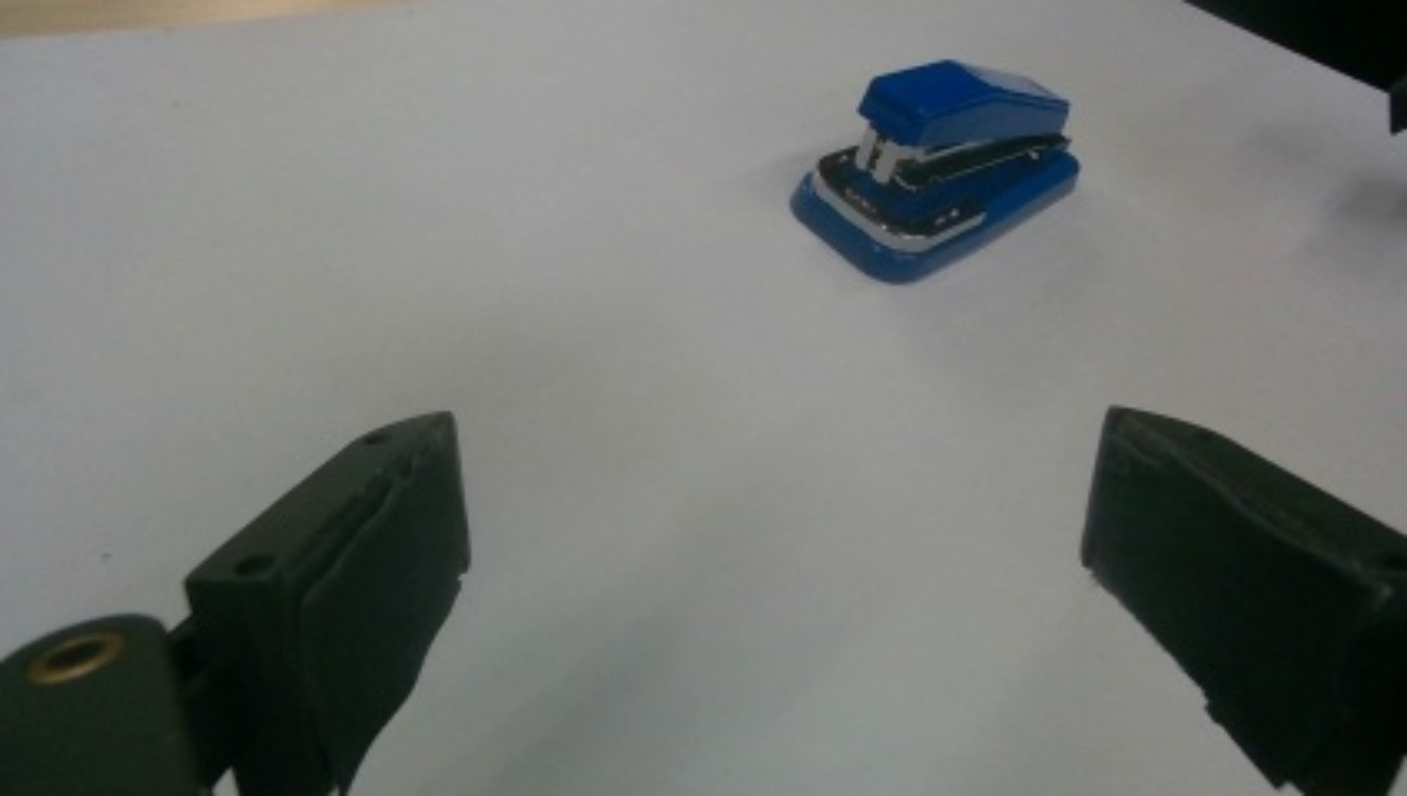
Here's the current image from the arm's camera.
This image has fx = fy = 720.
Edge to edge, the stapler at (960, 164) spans 10 centimetres.
